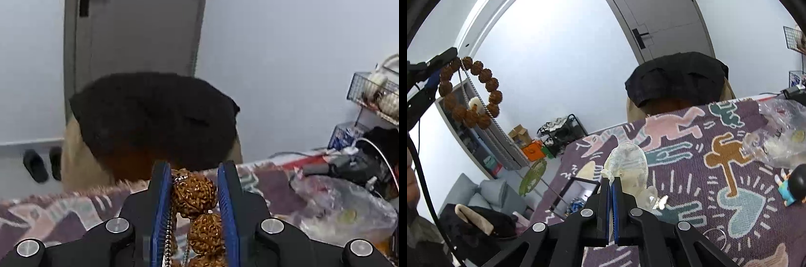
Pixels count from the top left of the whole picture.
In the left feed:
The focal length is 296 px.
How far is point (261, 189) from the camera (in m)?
0.696
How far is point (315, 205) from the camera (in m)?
0.589
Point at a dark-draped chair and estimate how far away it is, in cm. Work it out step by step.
Location: (154, 116)
Edges: (64, 136), (239, 112)
Size in the image = √((239 − 64)² + (136 − 112)²) = 177 px
True size ≈ 52.8 cm
Depth = focal length × true size / size in the image = 296 × 52.8 / 177 = 88.3 cm
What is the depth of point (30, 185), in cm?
144.7
